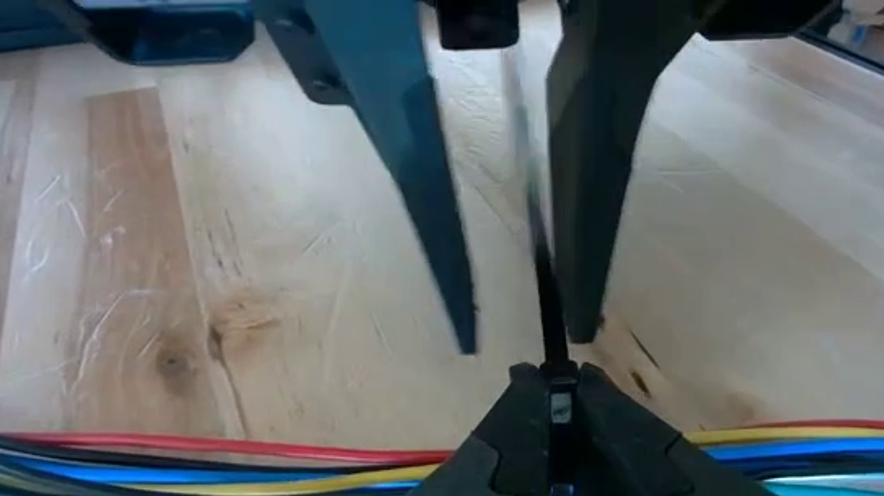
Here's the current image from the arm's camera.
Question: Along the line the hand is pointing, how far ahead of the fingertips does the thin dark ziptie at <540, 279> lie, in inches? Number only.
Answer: 1.8

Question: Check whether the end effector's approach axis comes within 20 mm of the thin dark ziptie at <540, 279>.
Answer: yes

